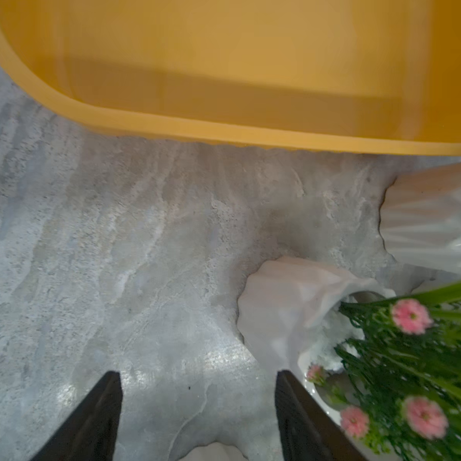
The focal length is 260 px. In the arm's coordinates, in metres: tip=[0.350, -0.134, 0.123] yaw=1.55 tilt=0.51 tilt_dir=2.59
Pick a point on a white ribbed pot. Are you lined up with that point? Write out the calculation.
White ribbed pot: pixel (441, 204)
Where the gripper would land: (161, 299)
Offset right in the image ≈ 0.219 m
Offset up in the image ≈ 0.070 m
Image right, in the arm's axes = (cos(yaw), sin(yaw)) = (cos(1.55), sin(1.55)) = (0.021, 1.000)
Image up, in the arm's axes = (-sin(yaw), cos(yaw)) = (-1.000, 0.021)
Move = offset right × image right + offset up × image up = 0.219 × (0.021, 1.000) + 0.070 × (-1.000, 0.021) = (-0.065, 0.220) m
Goal = tip + move = (0.350, -0.134) + (-0.065, 0.220) = (0.285, 0.086) m
Distance to move = √((-0.065)² + 0.220²) = 0.229 m
Lined up (within 0.02 m)? 0.229 ≥ 0.02, so no
